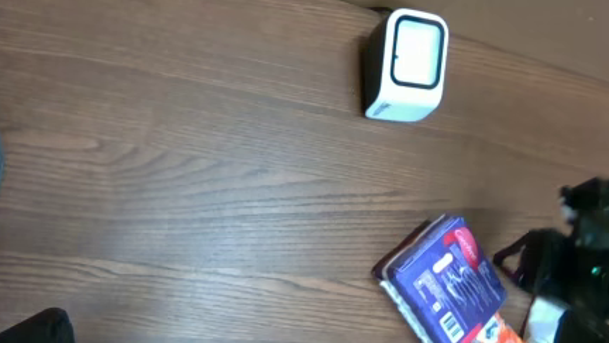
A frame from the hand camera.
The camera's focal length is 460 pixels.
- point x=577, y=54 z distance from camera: 28.8 in
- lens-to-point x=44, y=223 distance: 17.5 in
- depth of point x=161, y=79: 20.4 in
